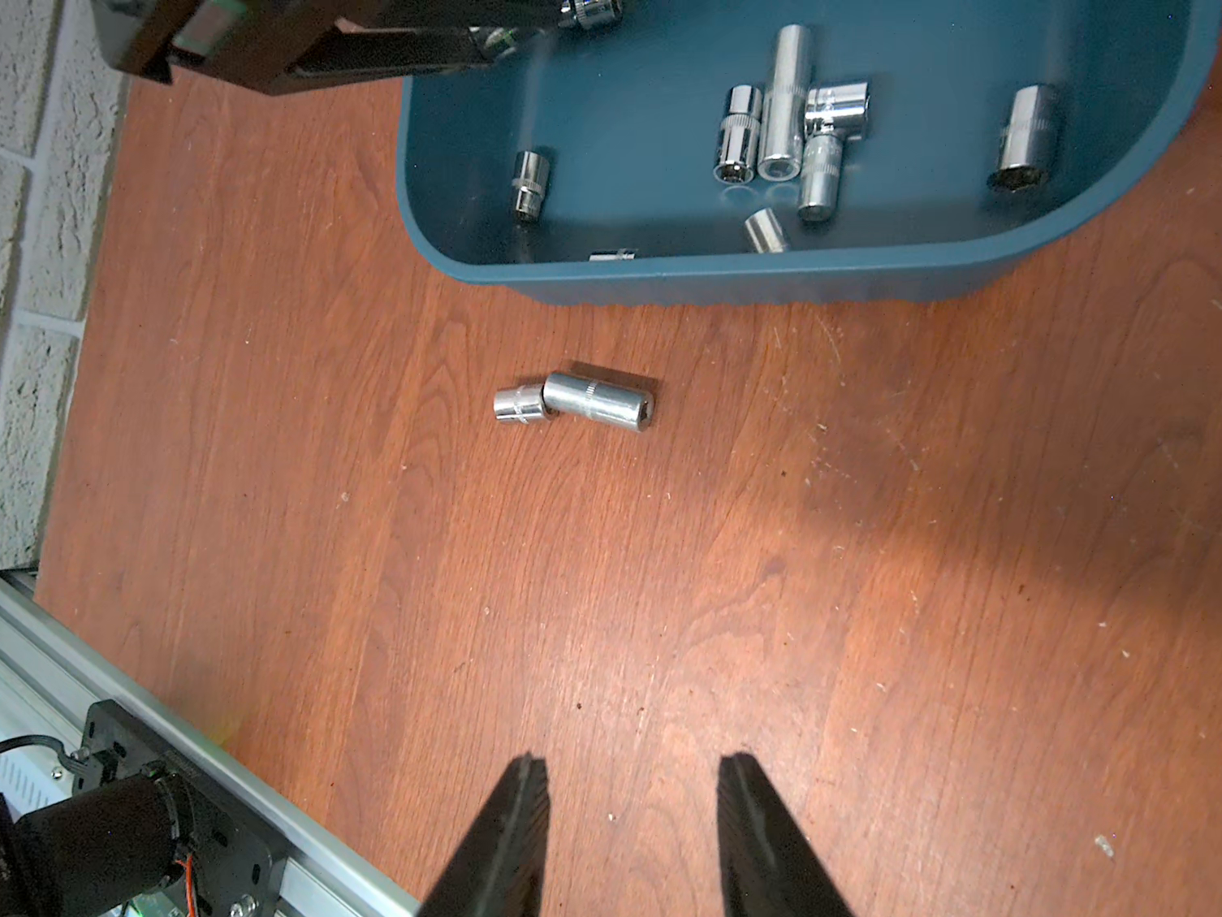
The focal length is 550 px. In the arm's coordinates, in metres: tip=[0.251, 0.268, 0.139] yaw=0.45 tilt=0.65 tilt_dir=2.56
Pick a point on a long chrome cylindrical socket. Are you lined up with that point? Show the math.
Long chrome cylindrical socket: pixel (740, 123)
Going straight down, the gripper lands at: (765, 647)
Gap right in the image ~ -0.003 m
Gap up in the image ~ 0.190 m
Image right, in the arm's axes = (cos(yaw), sin(yaw)) = (cos(0.45), sin(0.45)) = (0.900, 0.435)
Image up, in the arm's axes = (-sin(yaw), cos(yaw)) = (-0.435, 0.900)
Move = gap right * image right + gap up * image up = -0.003 * (0.900, 0.435) + 0.190 * (-0.435, 0.900) = (-0.085, 0.170) m
New position = tip + move = (0.251, 0.268) + (-0.085, 0.170) = (0.166, 0.438) m
Distance to move = sqrt((-0.085)**2 + 0.170**2) = 0.190 m
Lined up (within 0.02 m)? 0.190 >= 0.02, so no
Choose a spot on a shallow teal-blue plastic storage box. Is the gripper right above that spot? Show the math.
Shallow teal-blue plastic storage box: pixel (615, 103)
Going straight down, the gripper lands at: (765, 647)
Gap right in the image ~ -0.062 m
Gap up in the image ~ 0.223 m
Image right, in the arm's axes = (cos(yaw), sin(yaw)) = (cos(0.45), sin(0.45)) = (0.900, 0.435)
Image up, in the arm's axes = (-sin(yaw), cos(yaw)) = (-0.435, 0.900)
Move = gap right * image right + gap up * image up = -0.062 * (0.900, 0.435) + 0.223 * (-0.435, 0.900) = (-0.153, 0.174) m
New position = tip + move = (0.251, 0.268) + (-0.153, 0.174) = (0.098, 0.442) m
Distance to move = sqrt((-0.153)**2 + 0.174**2) = 0.232 m
Lined up (within 0.02 m)? 0.232 >= 0.02, so no
